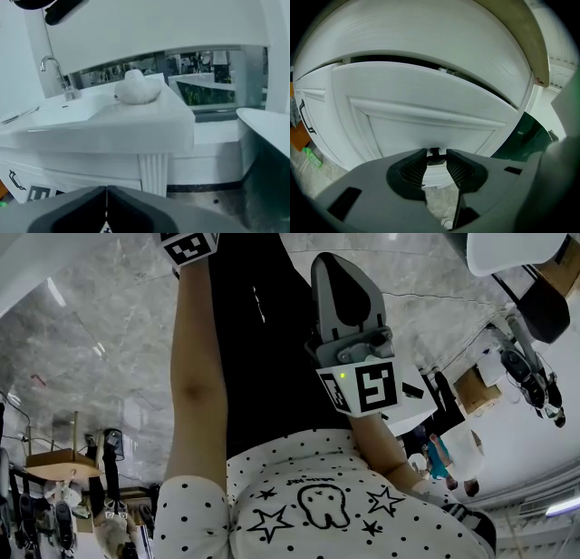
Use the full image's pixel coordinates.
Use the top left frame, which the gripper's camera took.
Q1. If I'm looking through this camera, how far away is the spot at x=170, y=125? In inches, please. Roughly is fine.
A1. That's 6 in.

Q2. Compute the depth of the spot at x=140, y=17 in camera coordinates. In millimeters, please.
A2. The camera is 640 mm from the spot at x=140, y=17.

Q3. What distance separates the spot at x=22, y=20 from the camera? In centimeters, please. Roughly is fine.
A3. It's roughly 46 cm from the lens.

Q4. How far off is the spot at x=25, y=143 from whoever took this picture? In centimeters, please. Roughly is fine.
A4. 18 cm or so.

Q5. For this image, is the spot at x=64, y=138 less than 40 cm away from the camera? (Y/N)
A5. Y

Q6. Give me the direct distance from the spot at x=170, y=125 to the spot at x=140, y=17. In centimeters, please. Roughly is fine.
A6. My estimate is 77 cm.

